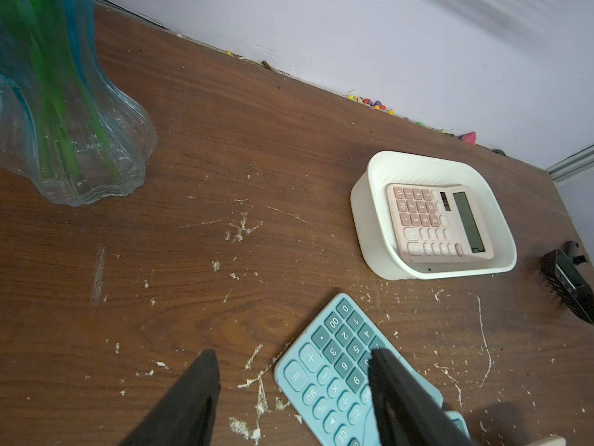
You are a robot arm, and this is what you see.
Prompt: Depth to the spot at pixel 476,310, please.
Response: 38.9 cm

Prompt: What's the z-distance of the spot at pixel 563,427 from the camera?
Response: 37.0 cm

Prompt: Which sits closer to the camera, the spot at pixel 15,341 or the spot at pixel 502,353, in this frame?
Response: the spot at pixel 15,341

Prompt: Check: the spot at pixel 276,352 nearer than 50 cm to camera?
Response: yes

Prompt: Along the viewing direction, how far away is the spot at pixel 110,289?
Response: 22.6 cm

